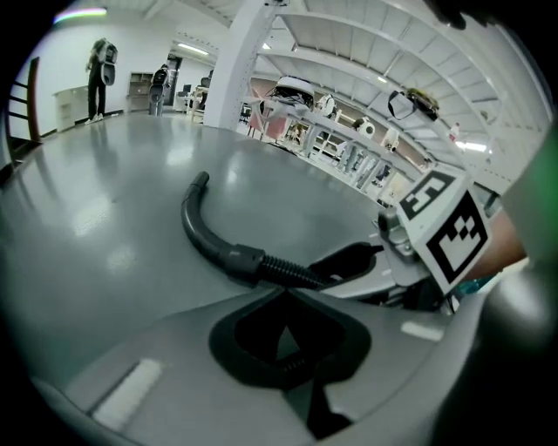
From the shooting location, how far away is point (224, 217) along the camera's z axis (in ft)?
0.827

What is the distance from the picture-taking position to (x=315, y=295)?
0.293 feet

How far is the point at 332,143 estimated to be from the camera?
15.434ft

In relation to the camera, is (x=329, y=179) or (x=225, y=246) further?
(x=329, y=179)

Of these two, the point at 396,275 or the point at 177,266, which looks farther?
the point at 177,266

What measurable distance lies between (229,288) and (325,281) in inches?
5.18

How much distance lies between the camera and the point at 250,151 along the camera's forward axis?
2.066ft

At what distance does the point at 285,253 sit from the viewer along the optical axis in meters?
0.240

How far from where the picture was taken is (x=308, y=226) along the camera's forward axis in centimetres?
32.1

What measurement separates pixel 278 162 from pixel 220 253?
0.578 meters

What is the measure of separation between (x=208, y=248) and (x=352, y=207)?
1.819ft

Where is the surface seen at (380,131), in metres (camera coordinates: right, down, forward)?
(3.973, -3.768, 3.961)

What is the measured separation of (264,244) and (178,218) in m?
0.173

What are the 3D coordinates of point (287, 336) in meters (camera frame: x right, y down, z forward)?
(0.006, 0.157, 0.147)

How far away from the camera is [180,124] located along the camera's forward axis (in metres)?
0.776

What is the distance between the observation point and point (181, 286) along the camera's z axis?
5.44 inches

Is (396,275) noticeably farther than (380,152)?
No
